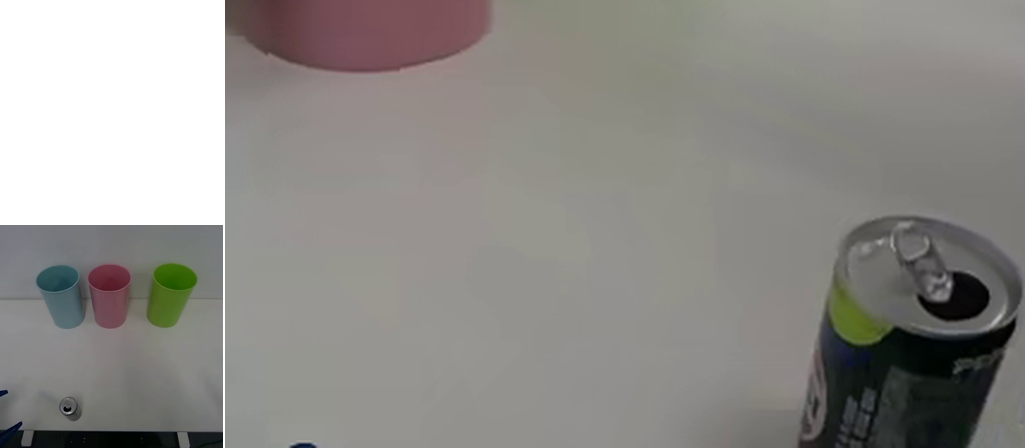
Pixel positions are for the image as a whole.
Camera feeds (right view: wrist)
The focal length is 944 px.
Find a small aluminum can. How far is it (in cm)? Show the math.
Pixel: (904, 396)
Edge pixels: (810, 374), (980, 413)
Span in the image = √((980 − 810)² + (413 − 374)²) = 174 px
Actual span ≈ 4.9 cm
Depth = focal length × actual span ÷ span in the image = 944 × 4.9 ÷ 174 = 26.6 cm
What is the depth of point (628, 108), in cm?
54.1
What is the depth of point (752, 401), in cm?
35.5
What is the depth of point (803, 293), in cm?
41.1
